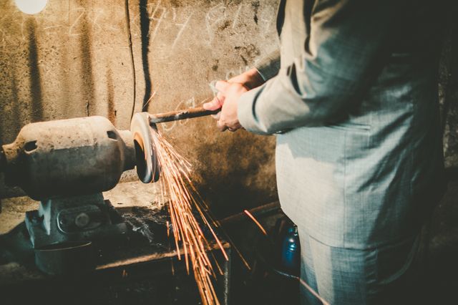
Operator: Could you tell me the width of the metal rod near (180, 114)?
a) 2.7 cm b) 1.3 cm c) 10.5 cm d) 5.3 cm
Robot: a
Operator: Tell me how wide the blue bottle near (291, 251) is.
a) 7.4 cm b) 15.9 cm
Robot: a
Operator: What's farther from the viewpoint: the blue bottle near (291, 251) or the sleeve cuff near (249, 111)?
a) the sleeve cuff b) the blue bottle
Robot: b
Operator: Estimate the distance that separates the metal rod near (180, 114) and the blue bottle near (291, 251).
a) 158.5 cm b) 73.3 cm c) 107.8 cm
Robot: b
